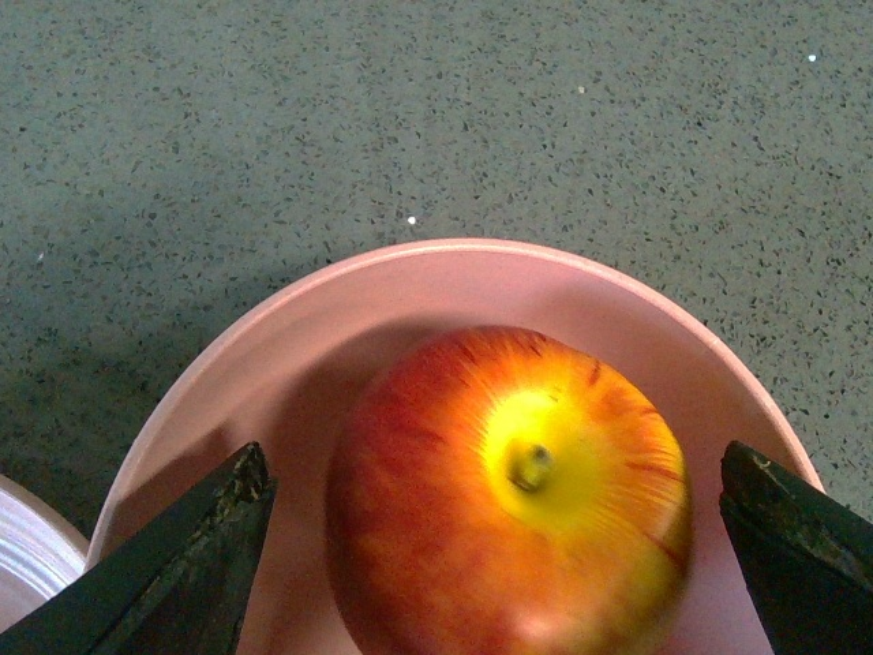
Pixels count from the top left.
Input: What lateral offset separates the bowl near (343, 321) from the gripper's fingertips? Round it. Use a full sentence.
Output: Relative to the jaws, the side-to-side position of the bowl near (343, 321) is 3 cm to the left.
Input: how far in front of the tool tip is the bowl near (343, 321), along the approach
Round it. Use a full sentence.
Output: Projected onto the approach axis, the distance from the fingertips to the bowl near (343, 321) comes to 3 cm.
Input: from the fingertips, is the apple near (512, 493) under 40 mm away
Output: Yes
